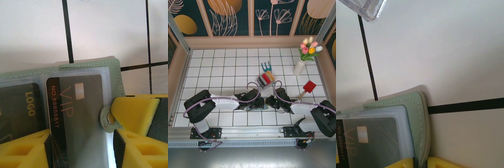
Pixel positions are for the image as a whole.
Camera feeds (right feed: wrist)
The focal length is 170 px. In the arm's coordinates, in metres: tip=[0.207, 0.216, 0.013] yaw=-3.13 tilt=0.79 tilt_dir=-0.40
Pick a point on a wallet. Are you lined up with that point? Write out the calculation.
Wallet: at (419, 107)
Where the gripper would land, going straight down: (420, 167)
Gap right in the picture ≈ -0.001 m
Gap up in the picture ≈ 0.033 m
Picture right, in the arm's axes = (cos(yaw), sin(yaw)) = (cos(-3.13), sin(-3.13)) = (-1.000, -0.012)
Picture up, in the arm's axes = (-sin(yaw), cos(yaw)) = (0.012, -1.000)
Move = gap right · picture right + gap up · picture up = -0.001 · (-1.000, -0.012) + 0.033 · (0.012, -1.000) = (0.001, -0.033) m
New position = tip + move = (0.207, 0.216) + (0.001, -0.033) = (0.208, 0.183) m
Length of the move = √(0.001² + (-0.033)²) = 0.033 m
Lined up (within 0.02 m)? 0.033 ≥ 0.02, so no
